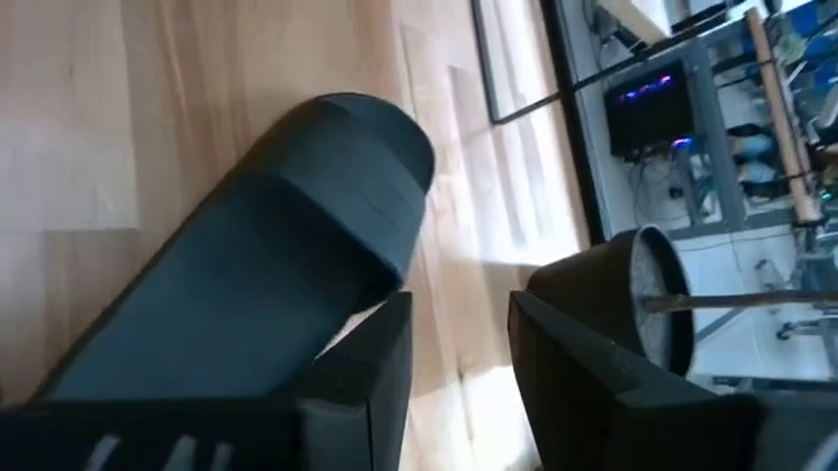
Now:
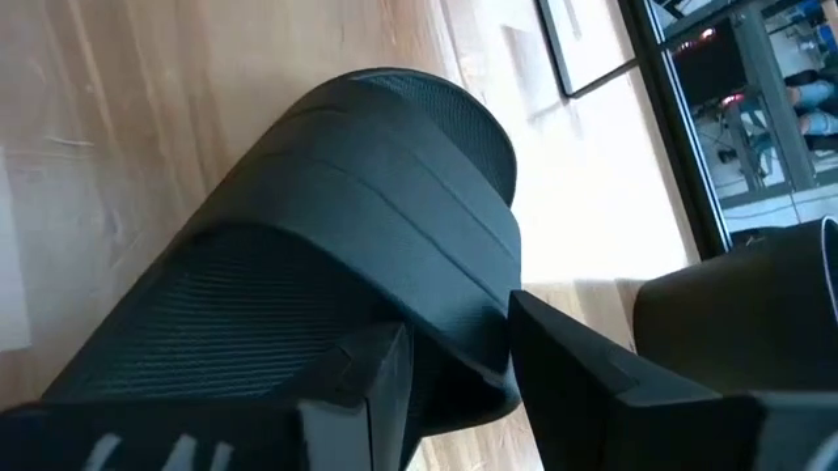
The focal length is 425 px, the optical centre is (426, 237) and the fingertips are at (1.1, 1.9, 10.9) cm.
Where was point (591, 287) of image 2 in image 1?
[494, 266]
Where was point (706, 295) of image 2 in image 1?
[568, 277]
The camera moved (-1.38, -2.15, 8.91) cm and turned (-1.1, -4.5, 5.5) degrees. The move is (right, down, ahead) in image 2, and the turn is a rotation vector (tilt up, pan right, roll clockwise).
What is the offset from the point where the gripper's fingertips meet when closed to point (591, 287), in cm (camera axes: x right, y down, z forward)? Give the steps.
Match in image 1: (494, 266)
Lens distortion: small
With the camera's turn undone = (494, 266) rotated by (1.1, 4.5, -5.5) degrees = (531, 250)
Disparity in x = 531 − 591 = -60 px
Pixels from centre = 531 − 426 = 105 px
Depth = (focal length × move right − pixels from centre × move ahead) ÷ disparity = (425 × (-1.38) − 105 × 8.91) ÷ (-60) = (-586.5 − 935.55) ÷ (-60) = -1522.05 ÷ (-60) = 25.4 cm
Right of the camera = (x − centre x) × depth ÷ focal length = (591 − 426) × 25.4 ÷ 425 = 9.9 cm
Down from the camera = (y − centre y) × depth ÷ focal length = (287 − 237) × 25.4 ÷ 425 = 3.0 cm
Offset = (right, down, depth) − fingertips = (9.9, 3.0, 25.4) − (1.1, 1.9, 10.9) = (8.8, 1.1, 14.5) cm
Between the fingers? no
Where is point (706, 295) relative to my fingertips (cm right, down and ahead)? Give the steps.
Match in image 1: (568, 277)
Lens distortion: small
With the camera's turn undone = (568, 277) rotated by (1.1, 4.5, -5.5) degrees = (609, 254)
Disparity in x = 609 − 706 = -97 px
Pixels from centre = 609 − 426 = 183 px
Depth = (focal length × move right − pixels from centre × move ahead) ÷ disparity = (425 × (-1.38) − 183 × 8.91) ÷ (-97) = (-586.5 − 1630.53) ÷ (-97) = -2217.03 ÷ (-97) = 22.9 cm
Right of the camera ≈ 15.3 cm
Down from the camera ≈ 3.2 cm
Offset = (right, down, depth) − fingertips = (15.3, 3.2, 22.9) − (1.1, 1.9, 10.9) = (14.2, 1.3, 12.0) cm
Between the fingers? no
